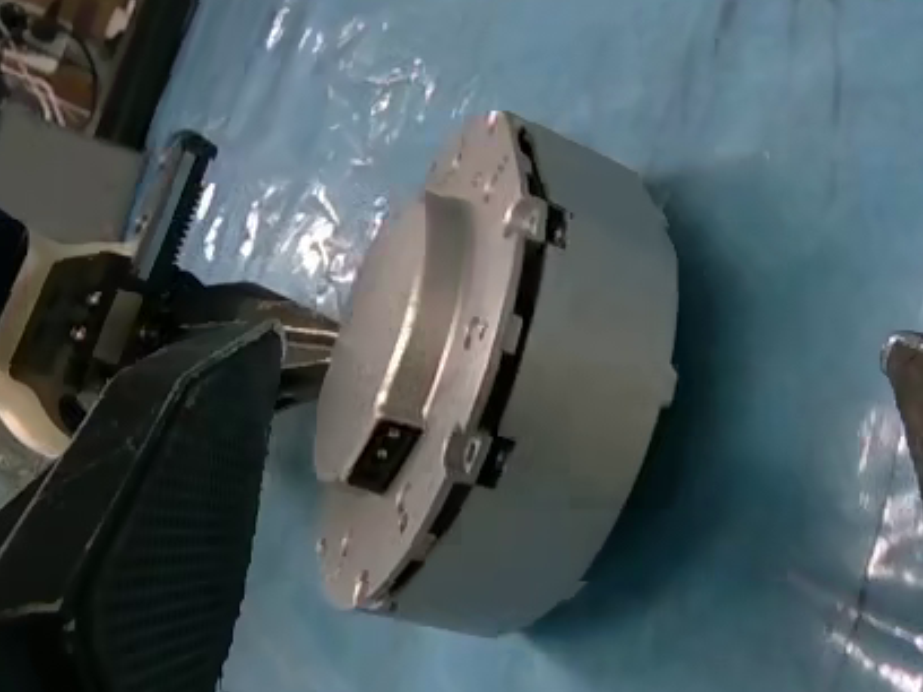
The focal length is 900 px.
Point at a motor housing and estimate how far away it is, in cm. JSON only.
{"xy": [555, 381], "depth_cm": 12.7}
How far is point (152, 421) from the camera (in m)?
0.071
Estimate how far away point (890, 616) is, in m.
0.110
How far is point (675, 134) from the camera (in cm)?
18.1
